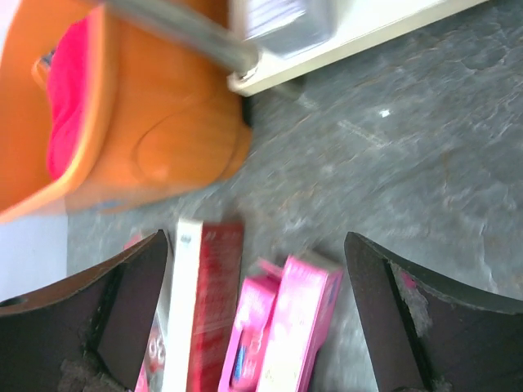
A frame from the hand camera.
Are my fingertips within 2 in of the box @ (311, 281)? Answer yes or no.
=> No.
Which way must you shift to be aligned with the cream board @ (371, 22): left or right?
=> Right.
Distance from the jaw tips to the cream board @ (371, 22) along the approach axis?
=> Around 4.9 in.
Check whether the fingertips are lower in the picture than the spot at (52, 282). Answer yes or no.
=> No.
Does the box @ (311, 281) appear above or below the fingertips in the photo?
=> Below.
